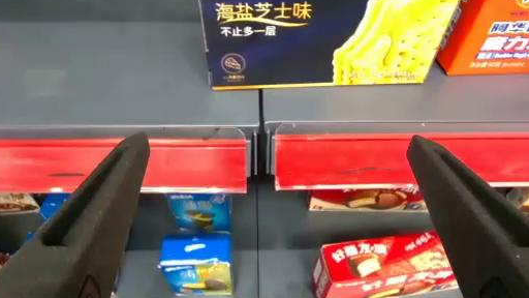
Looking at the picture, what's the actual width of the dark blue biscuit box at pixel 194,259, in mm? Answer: Close to 97 mm.
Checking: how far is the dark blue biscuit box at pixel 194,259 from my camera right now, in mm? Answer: It's 468 mm away.
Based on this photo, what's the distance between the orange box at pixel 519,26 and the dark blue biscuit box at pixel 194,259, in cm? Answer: My estimate is 42.6 cm.
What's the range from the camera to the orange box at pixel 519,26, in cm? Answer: Roughly 23.4 cm from the viewpoint.
